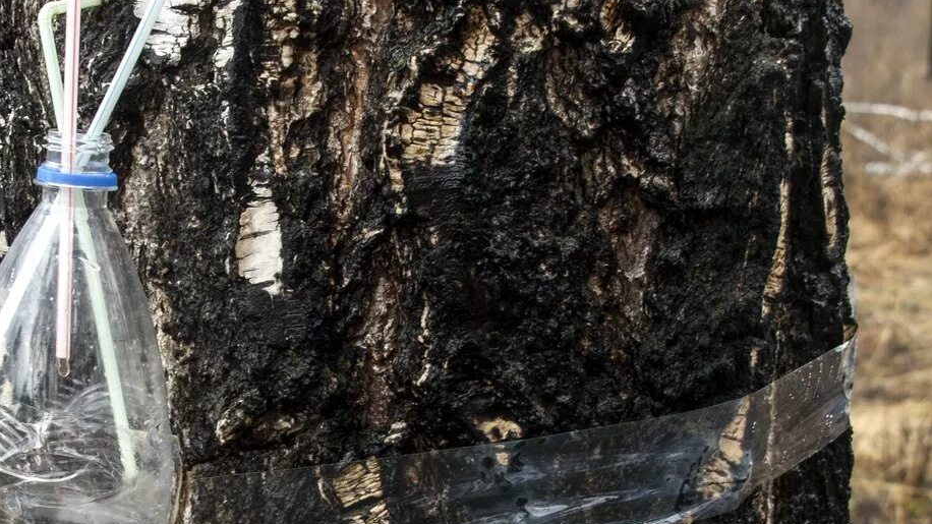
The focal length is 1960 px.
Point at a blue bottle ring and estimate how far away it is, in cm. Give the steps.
Pixel: (75, 178)
Endpoints: (37, 174), (117, 181)
Span in the image = √((117 - 37)² + (181 - 174)²) = 80 px
Actual span ≈ 3.1 cm
Depth = focal length · actual span / span in the image = 1960 · 3.1 / 80 = 76.0 cm
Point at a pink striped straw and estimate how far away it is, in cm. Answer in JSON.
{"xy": [74, 100], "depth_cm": 74.5}
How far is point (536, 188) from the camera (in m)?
0.763
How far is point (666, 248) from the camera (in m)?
0.779
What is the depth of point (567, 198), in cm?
76.7
